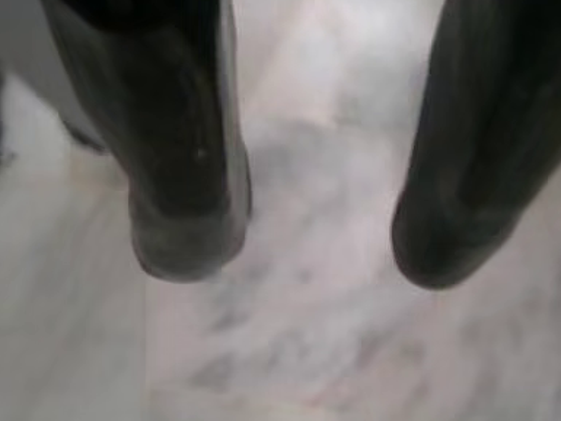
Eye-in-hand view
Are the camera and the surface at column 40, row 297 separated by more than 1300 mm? no
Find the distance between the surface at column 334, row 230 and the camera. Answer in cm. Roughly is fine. I'd say 60 cm.
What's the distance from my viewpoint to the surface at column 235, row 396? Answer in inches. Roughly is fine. The depth is 23 in.
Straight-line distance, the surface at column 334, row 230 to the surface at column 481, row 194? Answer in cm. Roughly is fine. Best guess: 53 cm.
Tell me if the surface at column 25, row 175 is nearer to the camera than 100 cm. yes
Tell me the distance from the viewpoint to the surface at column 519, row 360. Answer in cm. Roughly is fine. Estimated at 60 cm.
